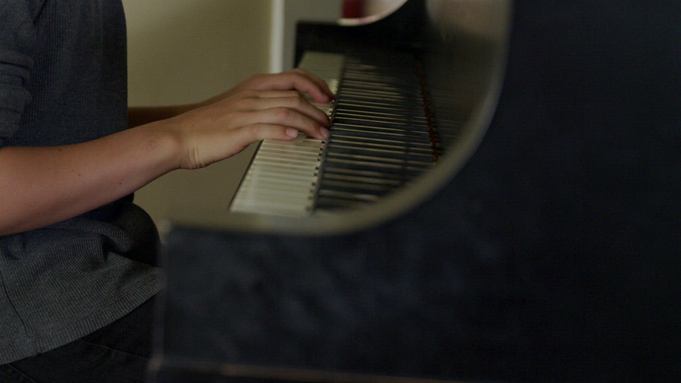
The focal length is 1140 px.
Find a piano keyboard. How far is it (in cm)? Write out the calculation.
Position in the image: (350, 146)
Edges: (233, 211), (419, 86)
Size in pixels = sqrt((419 - 233)^2 + (211 - 86)^2) = 224 px
Real size: about 25.0 cm
Depth = focal length * real size / size in pixels = 1140 * 25.0 / 224 = 127.2 cm
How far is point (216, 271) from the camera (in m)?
0.94
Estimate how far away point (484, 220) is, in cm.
92.1
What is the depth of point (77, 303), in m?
1.31
